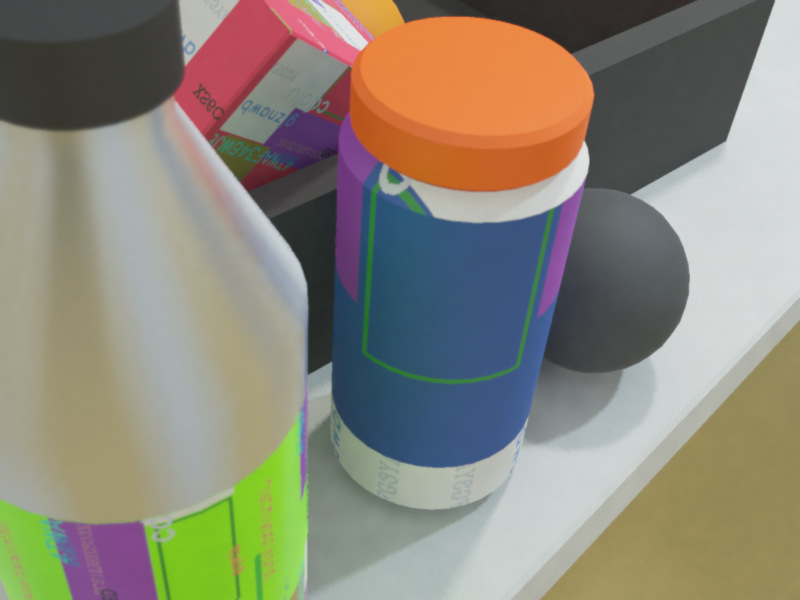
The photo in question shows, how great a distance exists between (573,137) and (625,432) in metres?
0.141

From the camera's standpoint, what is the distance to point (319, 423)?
1.065 feet

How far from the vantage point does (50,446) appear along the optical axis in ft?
0.486

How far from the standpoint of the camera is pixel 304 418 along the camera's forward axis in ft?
0.614

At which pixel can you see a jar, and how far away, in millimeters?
(450,251), 227 millimeters

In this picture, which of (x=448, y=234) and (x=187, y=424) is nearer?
(x=187, y=424)

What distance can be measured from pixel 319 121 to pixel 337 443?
97 millimetres

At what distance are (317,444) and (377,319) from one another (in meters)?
0.082

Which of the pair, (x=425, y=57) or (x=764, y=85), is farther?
(x=764, y=85)

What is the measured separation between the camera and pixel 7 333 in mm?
145

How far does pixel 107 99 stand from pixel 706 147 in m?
0.372

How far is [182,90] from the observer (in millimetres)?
263

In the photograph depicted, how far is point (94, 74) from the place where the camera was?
0.415 ft

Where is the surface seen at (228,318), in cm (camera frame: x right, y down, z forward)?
(-2.7, 0.3, 15.4)

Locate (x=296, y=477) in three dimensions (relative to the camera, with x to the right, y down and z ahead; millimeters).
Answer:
(-20, 34, 191)

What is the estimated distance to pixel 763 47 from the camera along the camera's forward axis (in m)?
0.533

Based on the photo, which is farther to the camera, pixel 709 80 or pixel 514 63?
pixel 709 80

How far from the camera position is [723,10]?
0.395 meters
